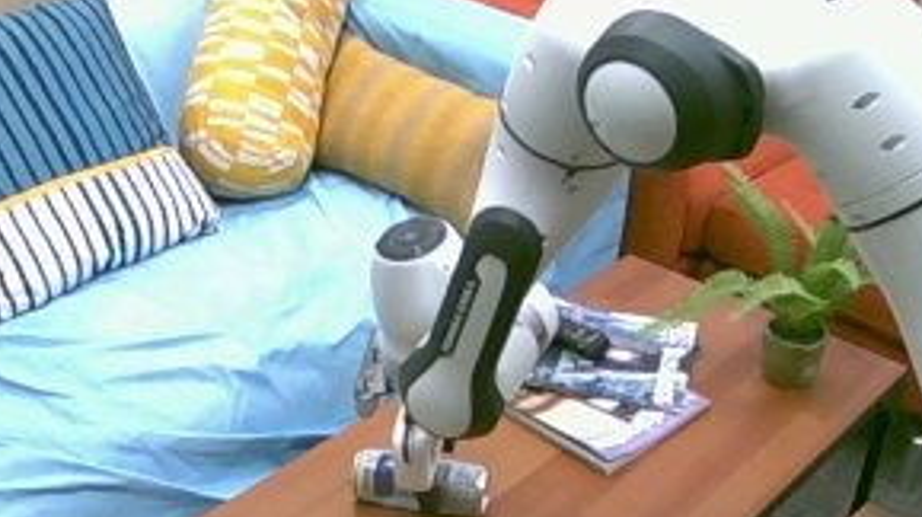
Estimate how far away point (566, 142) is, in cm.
93.2
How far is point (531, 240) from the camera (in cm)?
97.2
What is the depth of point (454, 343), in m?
1.057
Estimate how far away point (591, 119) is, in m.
0.912
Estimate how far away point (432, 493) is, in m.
1.332
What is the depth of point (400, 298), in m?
1.152
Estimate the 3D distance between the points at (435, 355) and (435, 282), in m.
0.094
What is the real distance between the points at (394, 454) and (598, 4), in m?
0.507
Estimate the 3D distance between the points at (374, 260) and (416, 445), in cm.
18.9
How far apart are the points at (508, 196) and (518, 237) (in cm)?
3.3
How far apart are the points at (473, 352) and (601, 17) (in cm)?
30.0
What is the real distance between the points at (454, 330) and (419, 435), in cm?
19.8
